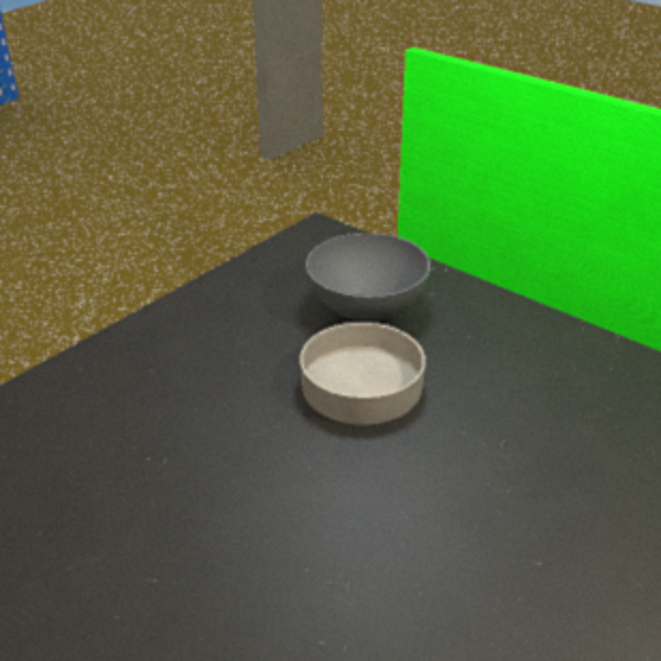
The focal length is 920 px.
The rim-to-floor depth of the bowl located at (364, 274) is 6.5 cm.
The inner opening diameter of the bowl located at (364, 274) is 15.1 cm.
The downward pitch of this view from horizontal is 35 deg.
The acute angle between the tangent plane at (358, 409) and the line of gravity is 2 deg.
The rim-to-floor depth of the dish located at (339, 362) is 3.2 cm.
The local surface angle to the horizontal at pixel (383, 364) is 0 deg.
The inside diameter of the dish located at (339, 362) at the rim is 13.6 cm.
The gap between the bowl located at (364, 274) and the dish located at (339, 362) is 1.9 cm.
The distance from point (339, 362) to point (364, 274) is 18.1 cm.
